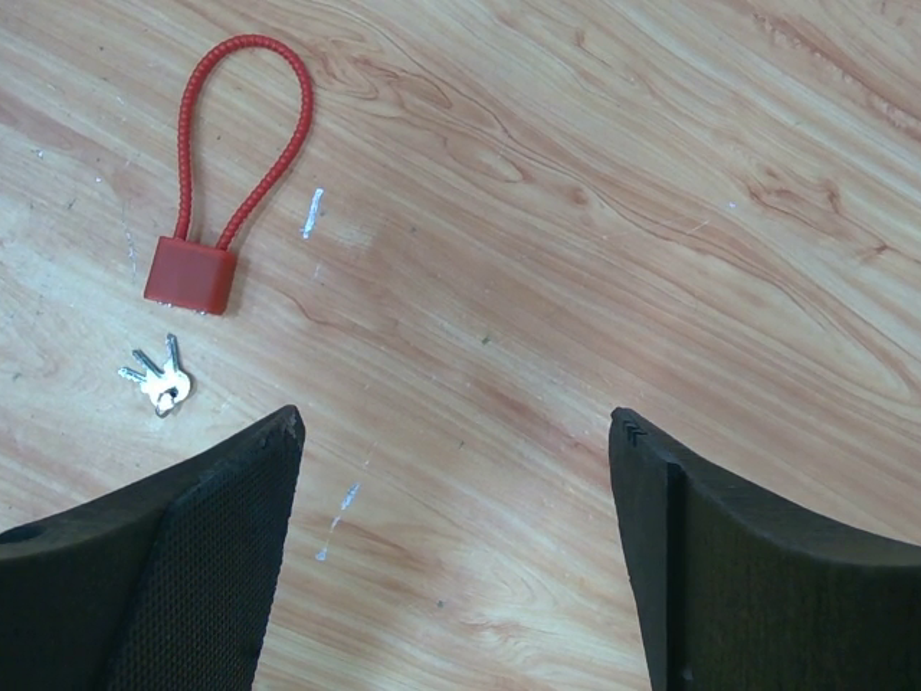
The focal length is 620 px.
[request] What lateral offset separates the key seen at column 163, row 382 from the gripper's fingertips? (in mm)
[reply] 150 mm to the left
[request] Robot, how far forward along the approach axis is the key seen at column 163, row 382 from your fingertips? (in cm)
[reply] ~9.8 cm
